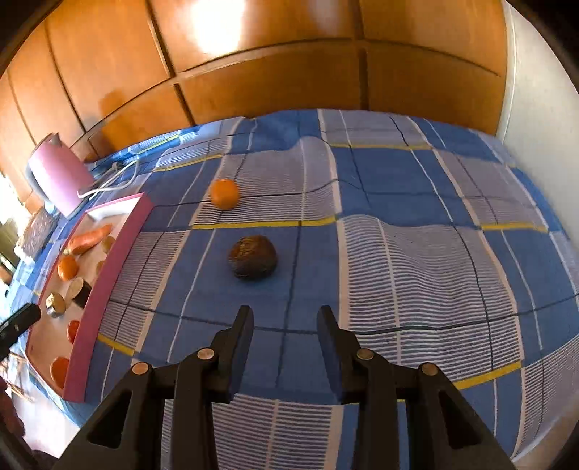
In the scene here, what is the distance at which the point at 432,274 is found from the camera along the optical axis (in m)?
0.154

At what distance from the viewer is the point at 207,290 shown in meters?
0.187

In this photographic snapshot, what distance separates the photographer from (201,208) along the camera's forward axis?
26.3 cm

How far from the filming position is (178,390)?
0.054 m

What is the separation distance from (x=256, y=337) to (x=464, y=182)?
1.009ft

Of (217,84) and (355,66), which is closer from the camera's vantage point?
(355,66)

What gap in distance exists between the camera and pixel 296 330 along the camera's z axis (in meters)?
0.151

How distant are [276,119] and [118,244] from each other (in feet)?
1.089

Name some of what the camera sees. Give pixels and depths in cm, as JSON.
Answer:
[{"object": "smooth orange", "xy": [224, 194], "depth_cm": 23.5}]

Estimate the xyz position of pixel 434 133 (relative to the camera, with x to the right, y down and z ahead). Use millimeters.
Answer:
(260, -207, 283)

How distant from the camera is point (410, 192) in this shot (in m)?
0.219

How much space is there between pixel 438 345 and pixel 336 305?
0.085 meters

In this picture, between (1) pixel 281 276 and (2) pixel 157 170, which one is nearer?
(1) pixel 281 276

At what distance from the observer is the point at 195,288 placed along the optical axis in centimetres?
18.9

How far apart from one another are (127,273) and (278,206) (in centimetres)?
19.7

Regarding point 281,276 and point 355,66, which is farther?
point 355,66

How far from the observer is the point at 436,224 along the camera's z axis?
0.186 metres

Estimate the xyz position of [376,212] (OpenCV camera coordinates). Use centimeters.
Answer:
(9.1, -3.9, 20.7)
